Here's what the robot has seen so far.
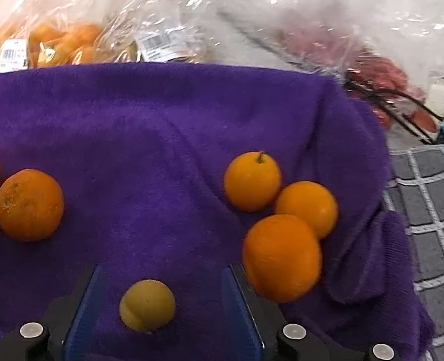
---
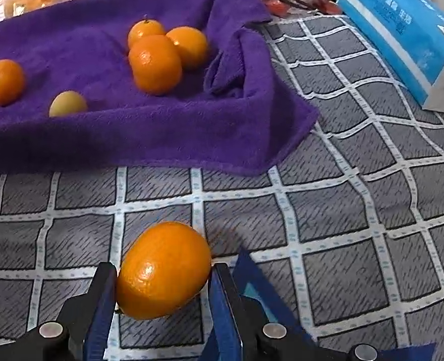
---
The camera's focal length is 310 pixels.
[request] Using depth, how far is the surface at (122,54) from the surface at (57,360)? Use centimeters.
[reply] 23.5
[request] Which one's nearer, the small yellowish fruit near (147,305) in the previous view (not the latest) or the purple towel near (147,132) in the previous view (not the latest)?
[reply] small yellowish fruit
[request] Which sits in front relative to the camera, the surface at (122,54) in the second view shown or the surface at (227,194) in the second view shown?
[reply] surface at (227,194) in the second view shown
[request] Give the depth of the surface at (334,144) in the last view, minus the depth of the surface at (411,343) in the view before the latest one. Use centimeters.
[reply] 7.5
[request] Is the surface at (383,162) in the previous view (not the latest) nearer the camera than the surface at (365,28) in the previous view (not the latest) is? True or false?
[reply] True.
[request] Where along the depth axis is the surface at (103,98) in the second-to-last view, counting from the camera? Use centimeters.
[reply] 22.4
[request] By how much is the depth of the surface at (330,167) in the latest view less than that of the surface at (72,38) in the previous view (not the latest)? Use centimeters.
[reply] 8.5
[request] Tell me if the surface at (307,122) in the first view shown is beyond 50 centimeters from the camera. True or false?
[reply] False.
